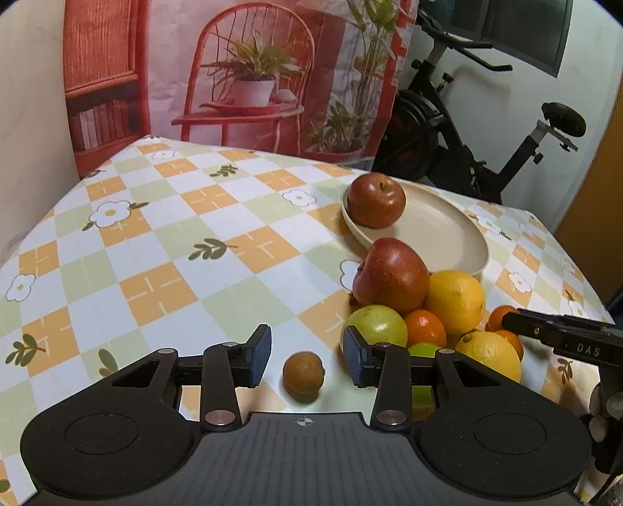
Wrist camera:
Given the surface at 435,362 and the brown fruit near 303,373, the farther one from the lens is the brown fruit near 303,373.
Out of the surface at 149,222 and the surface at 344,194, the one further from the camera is the surface at 344,194.
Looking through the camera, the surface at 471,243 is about 0.337 metres away.
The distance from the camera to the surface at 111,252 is 0.242 metres.
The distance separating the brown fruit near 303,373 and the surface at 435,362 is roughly 0.098 metres.
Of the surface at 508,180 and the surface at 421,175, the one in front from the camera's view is the surface at 508,180.
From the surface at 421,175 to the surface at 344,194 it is 1.143 metres.
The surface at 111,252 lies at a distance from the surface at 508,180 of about 1.303 metres.
